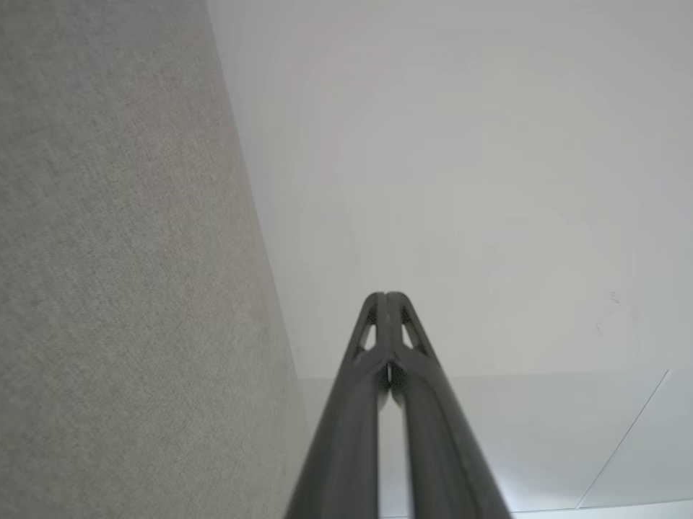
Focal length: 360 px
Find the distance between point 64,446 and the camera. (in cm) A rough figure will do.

about 17 centimeters

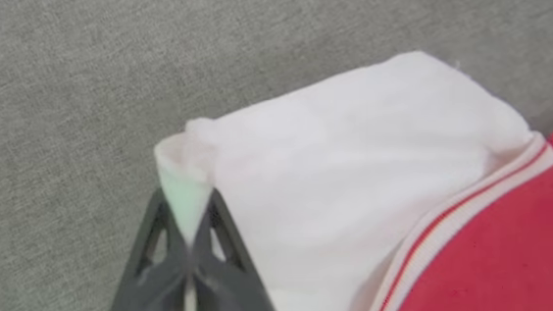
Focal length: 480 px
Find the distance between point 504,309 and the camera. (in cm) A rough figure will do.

about 20 centimeters

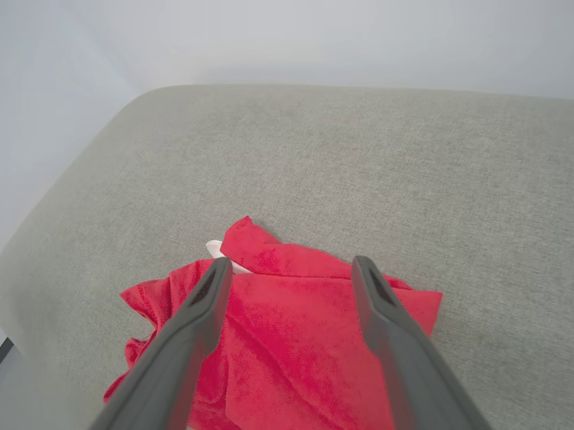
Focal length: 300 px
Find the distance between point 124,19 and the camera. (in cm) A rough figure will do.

about 70 centimeters

